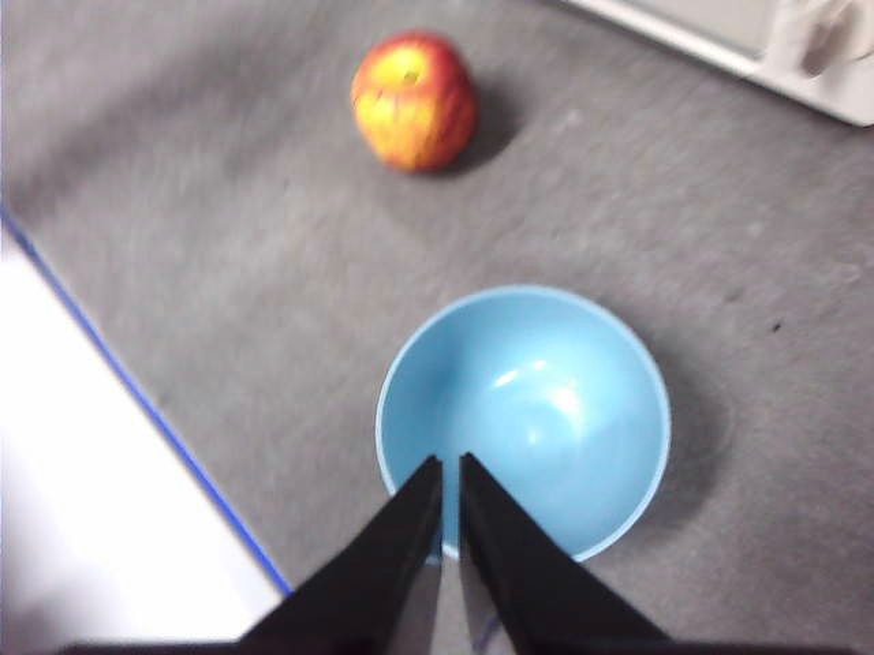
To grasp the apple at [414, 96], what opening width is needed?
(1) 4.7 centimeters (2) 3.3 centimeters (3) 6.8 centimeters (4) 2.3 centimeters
(3) 6.8 centimeters
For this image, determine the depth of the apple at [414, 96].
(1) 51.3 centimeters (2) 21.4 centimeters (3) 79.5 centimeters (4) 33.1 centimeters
(4) 33.1 centimeters
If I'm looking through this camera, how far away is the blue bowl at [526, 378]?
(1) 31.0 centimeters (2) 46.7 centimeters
(1) 31.0 centimeters
